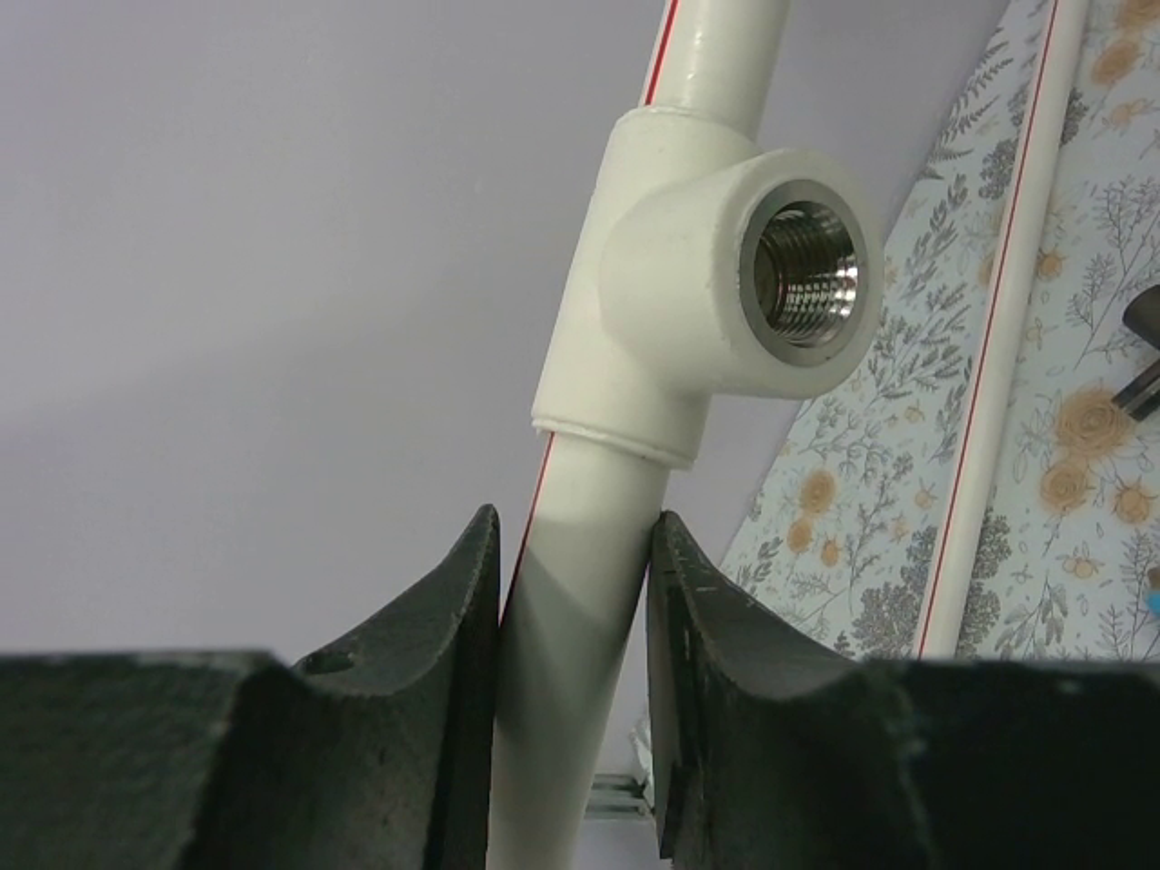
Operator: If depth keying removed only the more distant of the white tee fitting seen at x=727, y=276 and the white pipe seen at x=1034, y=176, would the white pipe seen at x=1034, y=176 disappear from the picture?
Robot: yes
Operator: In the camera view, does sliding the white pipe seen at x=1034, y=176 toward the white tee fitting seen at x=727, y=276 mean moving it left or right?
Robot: left
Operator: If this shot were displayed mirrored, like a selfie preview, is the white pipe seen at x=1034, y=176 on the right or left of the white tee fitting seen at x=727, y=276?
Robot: left
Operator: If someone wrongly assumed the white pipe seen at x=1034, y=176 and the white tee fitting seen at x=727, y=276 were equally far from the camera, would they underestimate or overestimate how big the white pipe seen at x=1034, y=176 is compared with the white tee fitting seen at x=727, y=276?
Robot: underestimate
